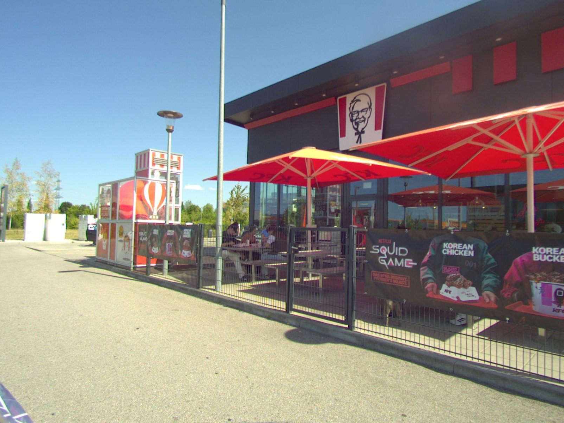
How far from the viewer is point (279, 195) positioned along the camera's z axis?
49.6 feet

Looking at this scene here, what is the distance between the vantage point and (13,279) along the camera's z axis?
28.4 feet

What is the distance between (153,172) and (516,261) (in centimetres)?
1219

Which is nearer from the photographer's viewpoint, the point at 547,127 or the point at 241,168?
the point at 547,127

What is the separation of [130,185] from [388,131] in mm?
8634

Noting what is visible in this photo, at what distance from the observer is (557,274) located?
302cm

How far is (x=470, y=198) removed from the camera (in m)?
15.0

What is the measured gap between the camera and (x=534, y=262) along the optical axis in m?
3.13

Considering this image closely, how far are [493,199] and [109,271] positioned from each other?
13445 mm

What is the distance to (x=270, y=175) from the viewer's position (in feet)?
31.9

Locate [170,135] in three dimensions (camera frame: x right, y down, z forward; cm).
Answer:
(-284, -188, 888)

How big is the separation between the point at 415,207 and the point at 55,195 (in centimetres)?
4495

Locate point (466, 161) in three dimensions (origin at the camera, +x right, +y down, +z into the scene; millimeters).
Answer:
(3863, -1015, 7506)

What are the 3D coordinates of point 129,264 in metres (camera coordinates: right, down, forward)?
(-4.12, 1.38, 9.40)

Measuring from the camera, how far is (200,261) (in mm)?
7009

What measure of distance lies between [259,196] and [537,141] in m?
69.1

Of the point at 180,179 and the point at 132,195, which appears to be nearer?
the point at 132,195

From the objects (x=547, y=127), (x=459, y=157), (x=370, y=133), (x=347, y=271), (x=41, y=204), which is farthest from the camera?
(x=41, y=204)

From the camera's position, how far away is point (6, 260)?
526 inches

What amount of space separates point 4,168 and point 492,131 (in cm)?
5325

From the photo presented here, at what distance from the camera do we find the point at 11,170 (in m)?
43.4

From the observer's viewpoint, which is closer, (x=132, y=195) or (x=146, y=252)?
(x=146, y=252)

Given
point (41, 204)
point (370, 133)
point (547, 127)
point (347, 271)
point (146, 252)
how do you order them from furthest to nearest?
point (41, 204), point (370, 133), point (347, 271), point (146, 252), point (547, 127)
